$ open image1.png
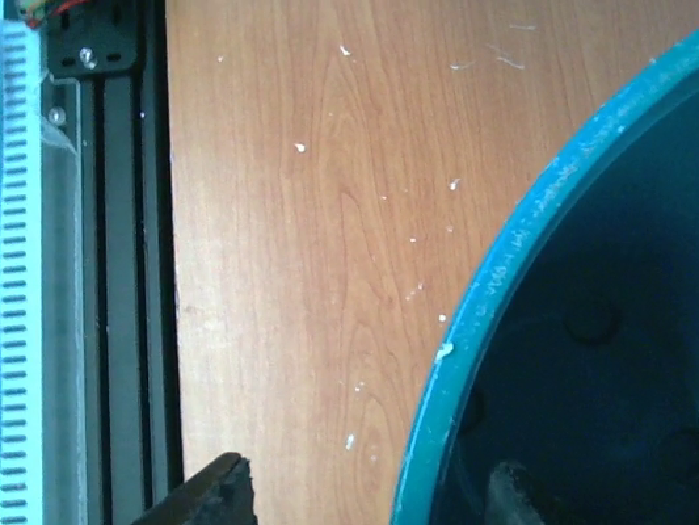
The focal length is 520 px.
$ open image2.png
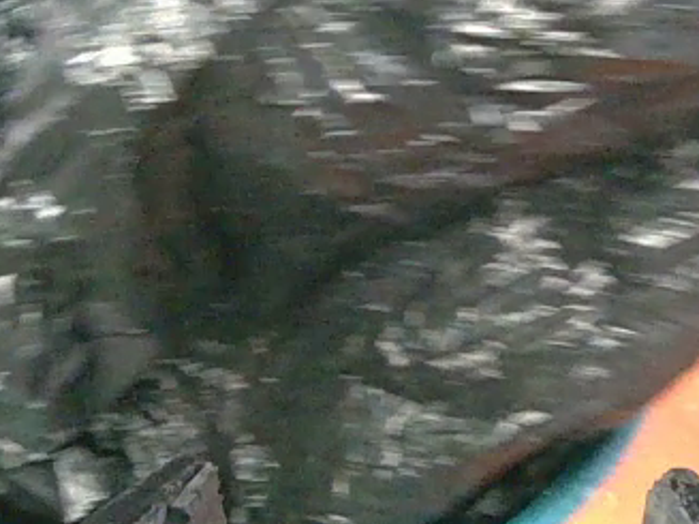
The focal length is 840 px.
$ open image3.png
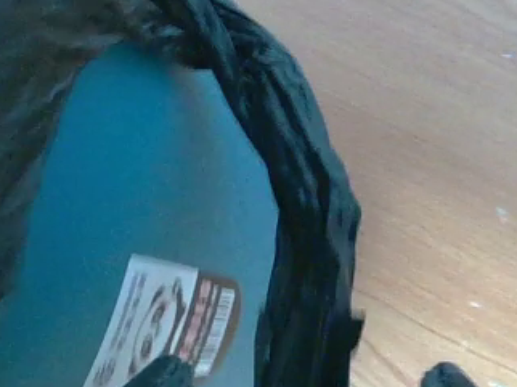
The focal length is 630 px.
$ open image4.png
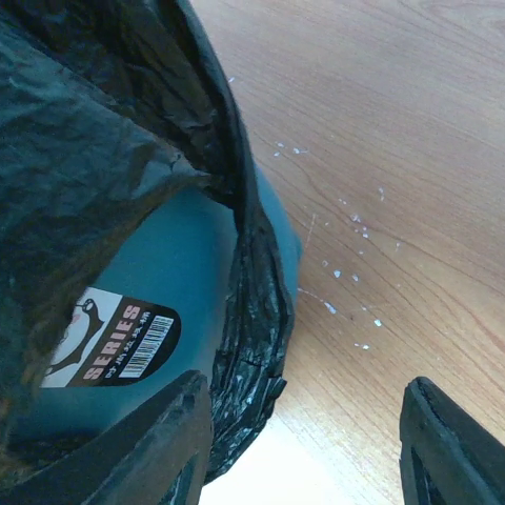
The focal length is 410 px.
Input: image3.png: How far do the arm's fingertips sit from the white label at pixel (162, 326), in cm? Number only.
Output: 5.7
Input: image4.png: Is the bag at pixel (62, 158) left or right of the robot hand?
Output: left
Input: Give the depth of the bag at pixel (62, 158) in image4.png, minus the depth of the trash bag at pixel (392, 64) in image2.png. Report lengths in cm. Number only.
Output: -2.8
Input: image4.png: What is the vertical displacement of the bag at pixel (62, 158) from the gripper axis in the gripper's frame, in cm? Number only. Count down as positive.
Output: -4.8
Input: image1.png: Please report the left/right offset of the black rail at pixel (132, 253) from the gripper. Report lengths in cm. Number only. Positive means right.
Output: -17.6
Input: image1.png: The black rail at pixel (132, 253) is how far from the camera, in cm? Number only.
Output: 37.1
